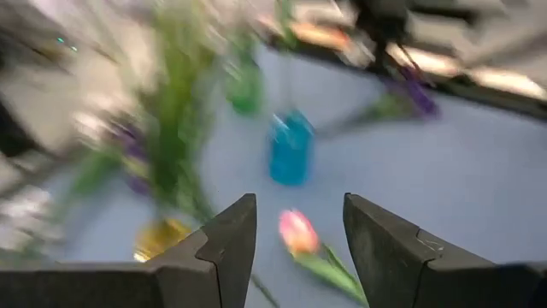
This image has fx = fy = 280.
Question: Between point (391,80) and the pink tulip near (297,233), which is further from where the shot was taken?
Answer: point (391,80)

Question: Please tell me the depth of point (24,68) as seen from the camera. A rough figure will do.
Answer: 213 cm

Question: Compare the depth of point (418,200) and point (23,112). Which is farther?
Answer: point (23,112)

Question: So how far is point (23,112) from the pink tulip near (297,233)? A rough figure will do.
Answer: 225 cm

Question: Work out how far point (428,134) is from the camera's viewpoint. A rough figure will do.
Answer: 51 cm

